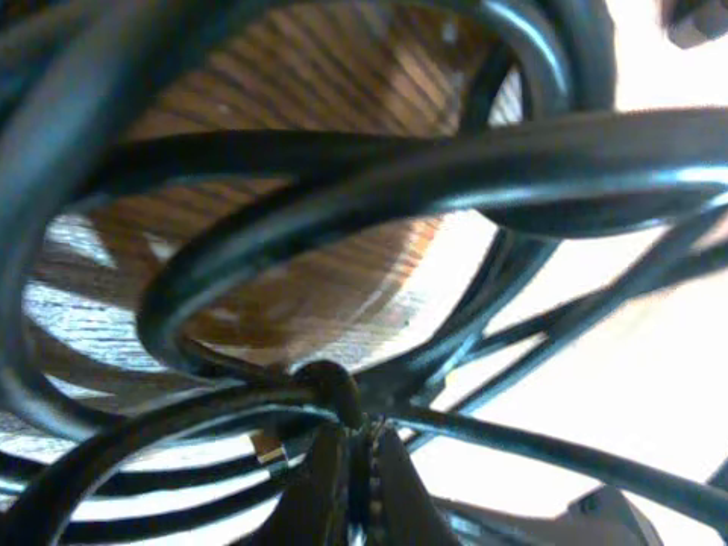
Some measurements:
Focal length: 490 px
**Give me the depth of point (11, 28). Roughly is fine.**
Approximately 44 millimetres

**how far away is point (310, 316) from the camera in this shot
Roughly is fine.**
Approximately 116 millimetres

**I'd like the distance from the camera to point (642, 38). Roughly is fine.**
Approximately 122 millimetres

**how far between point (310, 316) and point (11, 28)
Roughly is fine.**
Approximately 81 millimetres

